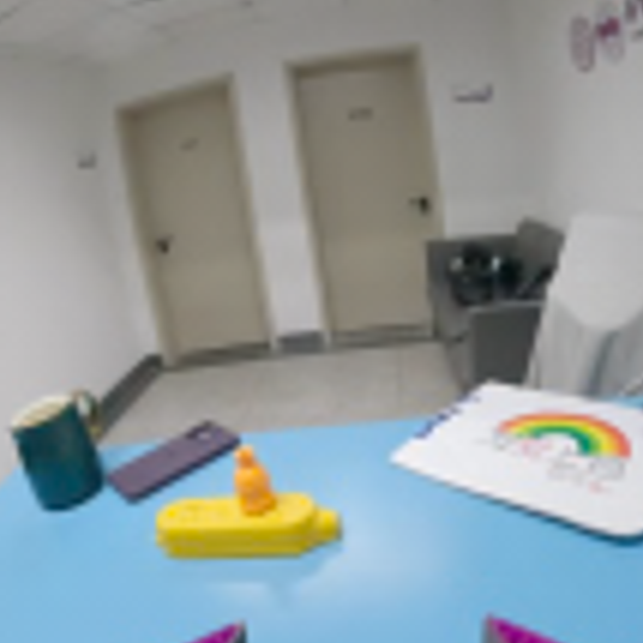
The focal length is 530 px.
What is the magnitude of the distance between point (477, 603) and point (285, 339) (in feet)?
11.503

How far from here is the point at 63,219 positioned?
9.743 ft

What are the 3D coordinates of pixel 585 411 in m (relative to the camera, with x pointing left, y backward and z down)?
(-0.309, -0.555, 0.095)

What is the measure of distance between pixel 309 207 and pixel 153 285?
1.272 meters

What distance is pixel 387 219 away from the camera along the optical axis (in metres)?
3.645

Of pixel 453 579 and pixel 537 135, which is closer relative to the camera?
pixel 453 579

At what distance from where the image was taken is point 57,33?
7.983 feet

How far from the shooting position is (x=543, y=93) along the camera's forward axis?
2.683 m

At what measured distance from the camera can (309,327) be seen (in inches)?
149.59

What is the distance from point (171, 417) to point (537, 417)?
272.4 centimetres

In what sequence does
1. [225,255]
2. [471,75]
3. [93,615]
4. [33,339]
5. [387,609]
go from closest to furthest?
[387,609], [93,615], [33,339], [471,75], [225,255]

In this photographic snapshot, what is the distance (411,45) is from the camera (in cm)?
322.2

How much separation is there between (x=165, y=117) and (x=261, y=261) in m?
1.339

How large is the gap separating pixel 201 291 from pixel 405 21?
8.104 ft

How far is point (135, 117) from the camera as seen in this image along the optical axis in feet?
11.744

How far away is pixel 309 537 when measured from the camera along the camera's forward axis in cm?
42.4

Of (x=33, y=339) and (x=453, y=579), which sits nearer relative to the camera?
(x=453, y=579)

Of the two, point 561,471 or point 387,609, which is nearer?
point 387,609

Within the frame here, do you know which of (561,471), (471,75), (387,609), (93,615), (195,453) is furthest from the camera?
(471,75)

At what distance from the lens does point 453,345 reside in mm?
2555

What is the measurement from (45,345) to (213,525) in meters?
2.645

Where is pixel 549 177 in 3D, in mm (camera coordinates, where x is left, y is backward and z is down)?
(-1336, -2882, -923)

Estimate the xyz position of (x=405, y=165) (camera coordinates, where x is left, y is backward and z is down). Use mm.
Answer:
(-565, -3542, -1111)
